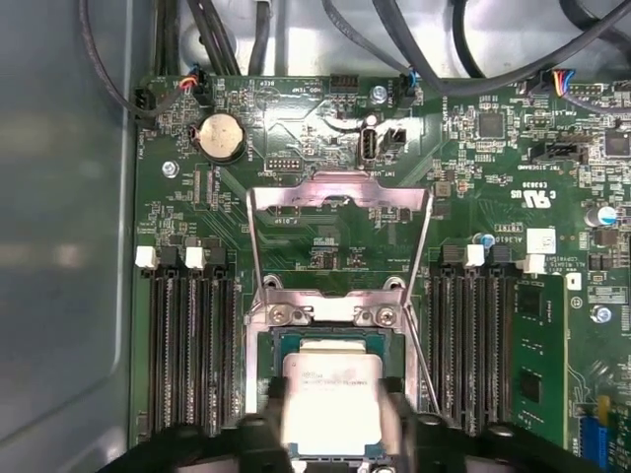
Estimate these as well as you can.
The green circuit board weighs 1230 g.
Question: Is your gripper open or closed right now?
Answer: Partly open, around a chip.

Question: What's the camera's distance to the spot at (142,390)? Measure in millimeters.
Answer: About 172 mm.

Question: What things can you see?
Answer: I can see a green circuit board, a processor, a metal socket frame with levers, memory slots, a coin battery, cables, a grey case and gripper jaws.

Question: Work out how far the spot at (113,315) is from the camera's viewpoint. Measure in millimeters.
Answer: About 166 mm.

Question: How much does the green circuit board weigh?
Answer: The green circuit board weighs 1230 g.

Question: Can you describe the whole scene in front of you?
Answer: I'm looking down at a green circuit board inside a grey metal case, with dark cables running along the top. A metal socket frame sits near the middle, between two groups of dark memory slots. Dark gripper jaws reach in from the bottom, on either side of a silver-topped processor.

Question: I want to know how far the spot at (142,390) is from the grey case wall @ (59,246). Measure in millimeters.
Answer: About 78 mm.

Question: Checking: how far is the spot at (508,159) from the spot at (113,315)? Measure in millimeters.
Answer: About 187 mm.

